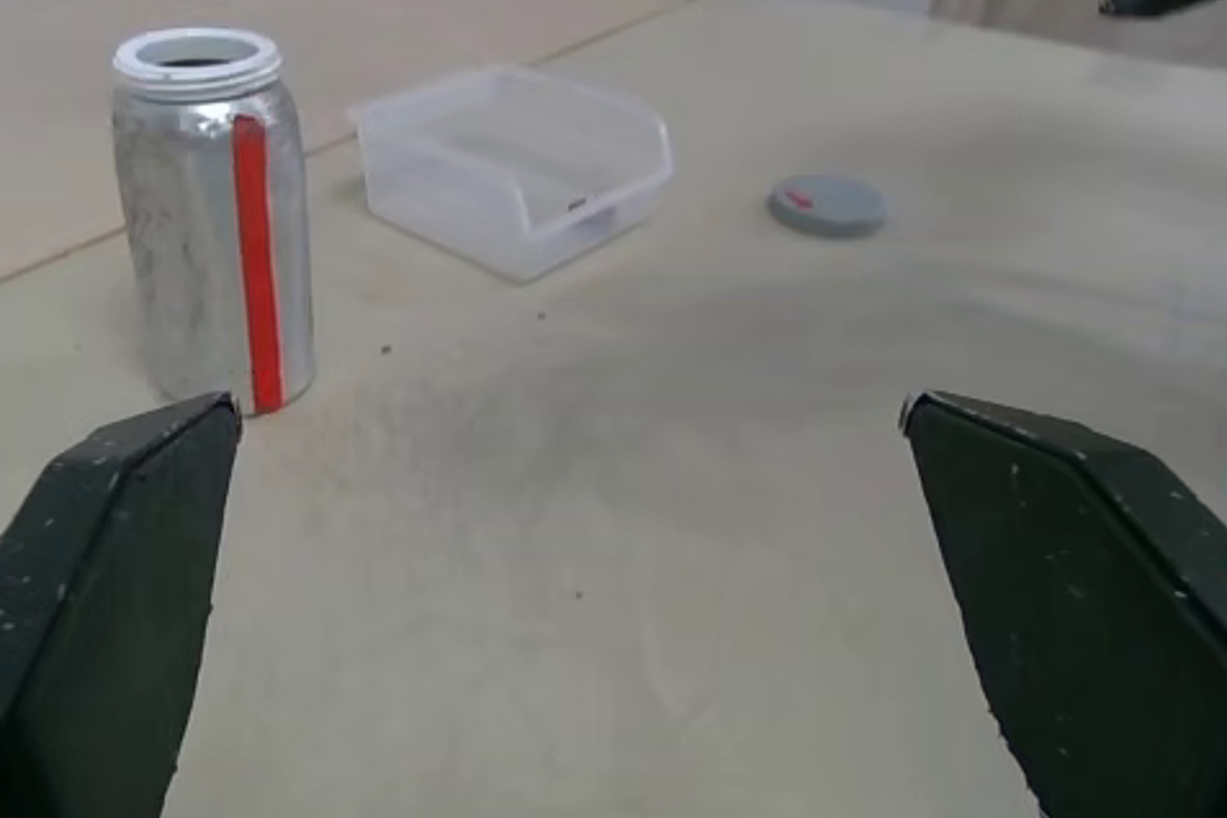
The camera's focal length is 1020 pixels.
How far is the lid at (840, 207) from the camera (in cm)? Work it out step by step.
True size ≈ 4.8 cm
Opposite edges: (767, 207), (886, 207)
Size in pixels = 886 − 767 = 119 px
Distance = focal length × true size ÷ size in pixels = 1020 × 4.8 ÷ 119 = 41.1 cm
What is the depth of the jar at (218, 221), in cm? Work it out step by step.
True size ≈ 4.9 cm
Opposite edges: (127, 228), (306, 215)
Size in pixels = √((306 − 127)² + (228 − 215)²) = 179 px
Distance = focal length × true size ÷ size in pixels = 1020 × 4.9 ÷ 179 = 27.9 cm
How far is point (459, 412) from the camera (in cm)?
30.0
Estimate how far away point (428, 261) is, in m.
0.38
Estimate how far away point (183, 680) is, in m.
0.08
